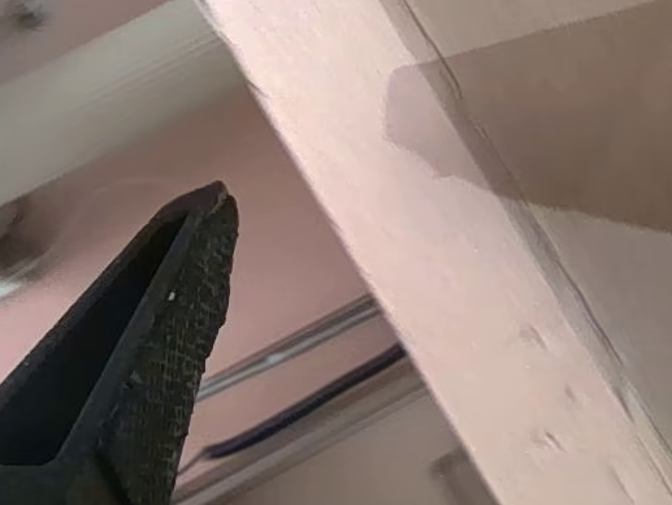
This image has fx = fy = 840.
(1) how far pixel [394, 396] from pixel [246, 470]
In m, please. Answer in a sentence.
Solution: distance from pixel [394, 396] to pixel [246, 470] is roughly 0.28 m
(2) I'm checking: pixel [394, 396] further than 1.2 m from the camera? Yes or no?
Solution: yes
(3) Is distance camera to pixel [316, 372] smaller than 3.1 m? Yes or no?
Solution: yes
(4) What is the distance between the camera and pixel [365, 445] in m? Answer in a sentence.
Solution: The depth of pixel [365, 445] is 1.50 m.
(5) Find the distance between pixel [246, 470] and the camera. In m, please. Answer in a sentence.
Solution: The camera sees pixel [246, 470] at a depth of 1.49 m.
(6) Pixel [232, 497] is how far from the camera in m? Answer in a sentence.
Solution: The depth at pixel [232, 497] is 1.51 m.
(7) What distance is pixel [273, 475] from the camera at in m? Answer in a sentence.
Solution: In camera coordinates, pixel [273, 475] has a depth of 1.51 m.
